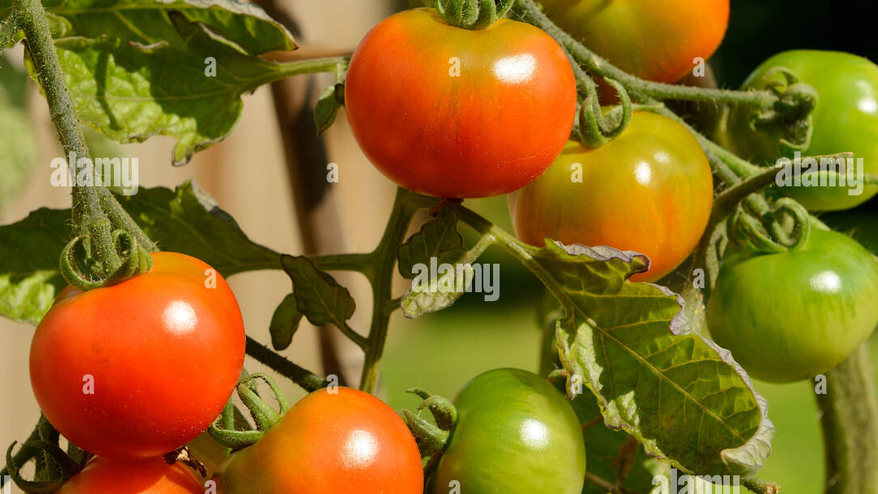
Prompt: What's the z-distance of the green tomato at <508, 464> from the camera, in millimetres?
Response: 415mm.

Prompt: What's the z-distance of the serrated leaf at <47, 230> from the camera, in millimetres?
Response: 456mm.

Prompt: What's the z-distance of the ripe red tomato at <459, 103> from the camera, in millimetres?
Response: 395mm.

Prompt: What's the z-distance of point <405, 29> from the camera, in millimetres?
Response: 402mm.

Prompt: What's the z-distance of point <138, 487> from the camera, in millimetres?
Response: 396mm.

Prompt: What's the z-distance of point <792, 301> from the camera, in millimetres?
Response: 437mm.

